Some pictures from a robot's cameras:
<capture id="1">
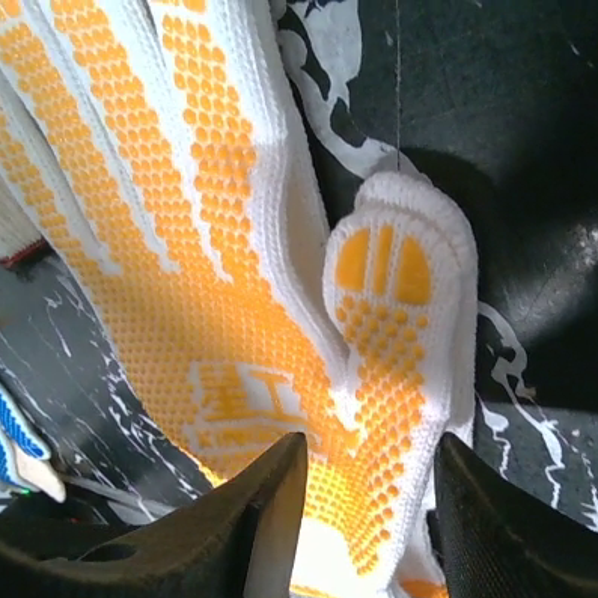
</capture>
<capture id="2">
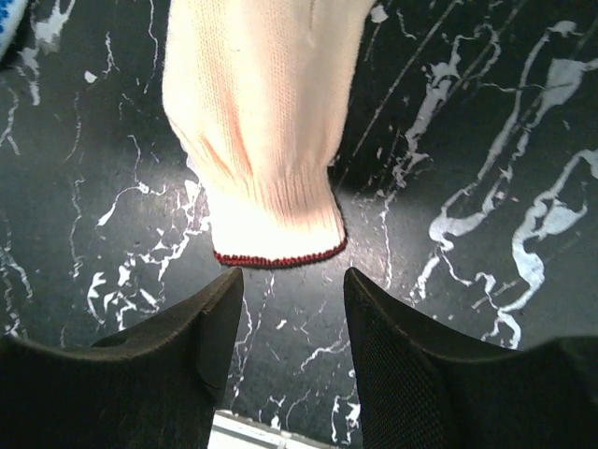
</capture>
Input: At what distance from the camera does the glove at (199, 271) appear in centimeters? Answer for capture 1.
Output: 16.0
